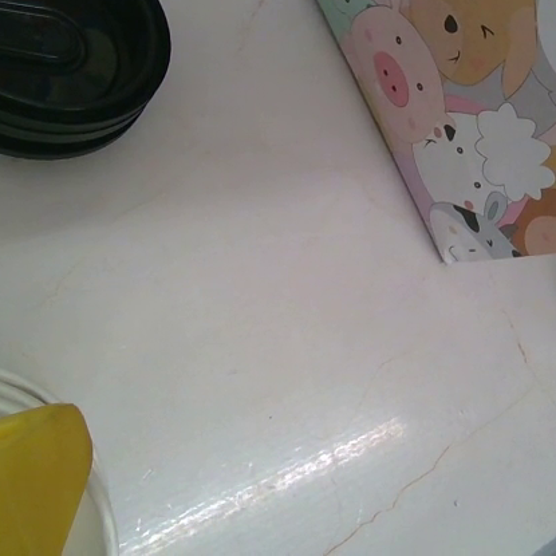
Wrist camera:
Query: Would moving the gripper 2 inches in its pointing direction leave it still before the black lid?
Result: Yes.
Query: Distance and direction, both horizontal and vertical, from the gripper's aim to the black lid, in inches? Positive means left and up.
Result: [4.5, 2.0]
